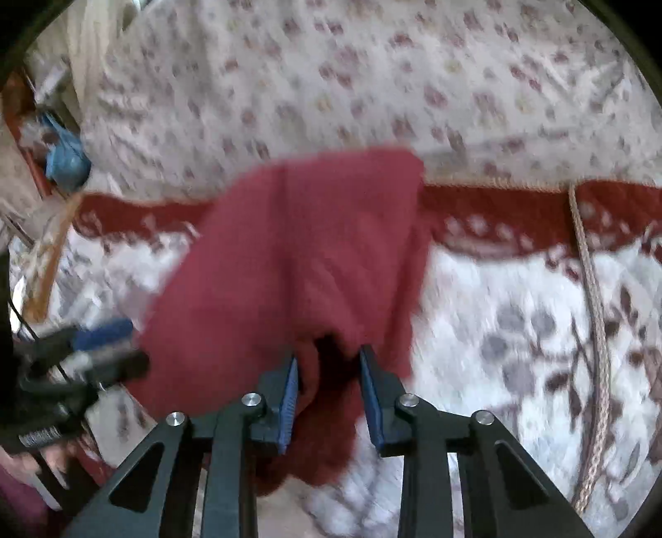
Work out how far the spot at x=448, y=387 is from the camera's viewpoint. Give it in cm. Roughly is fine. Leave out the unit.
14

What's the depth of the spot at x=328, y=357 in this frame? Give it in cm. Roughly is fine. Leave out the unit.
12

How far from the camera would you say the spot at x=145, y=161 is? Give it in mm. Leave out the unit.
401

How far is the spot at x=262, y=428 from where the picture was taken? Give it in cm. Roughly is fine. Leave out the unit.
7

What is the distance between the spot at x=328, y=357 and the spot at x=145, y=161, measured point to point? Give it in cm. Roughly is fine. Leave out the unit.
58

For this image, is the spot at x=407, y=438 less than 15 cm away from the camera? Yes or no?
yes

